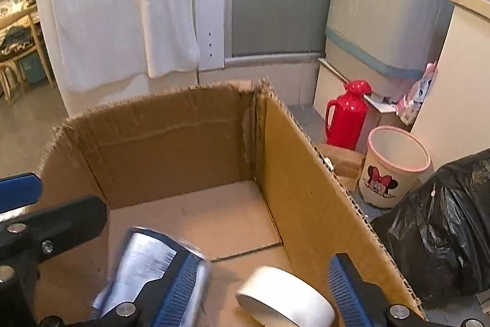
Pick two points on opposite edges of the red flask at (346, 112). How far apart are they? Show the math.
Physical size ≈ 14.7 cm
Edge pixels: (326, 107), (366, 117)
Apparent size = √((366 - 326)² + (117 - 107)²) = 41 px
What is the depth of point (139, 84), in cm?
101.2
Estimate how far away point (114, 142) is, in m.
0.262
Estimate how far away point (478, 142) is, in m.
0.624
